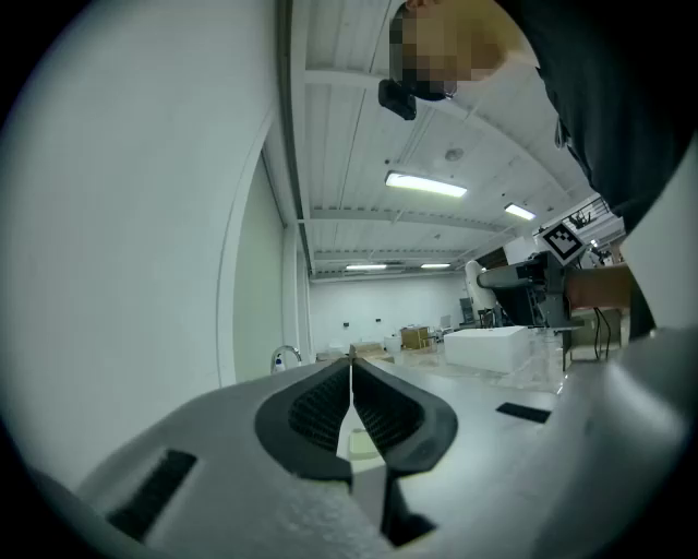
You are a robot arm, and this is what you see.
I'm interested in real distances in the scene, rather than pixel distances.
The distance separating point (x=459, y=228) and point (x=311, y=236) is roughly 11.7 feet.
Point (x=483, y=355) lies at roughly 7.6 feet from the camera.
Along the camera's viewing axis, point (x=281, y=149) is 4.1 feet out.
The real-world distance between point (x=281, y=149) and point (x=366, y=276) is approximately 15.5 feet.
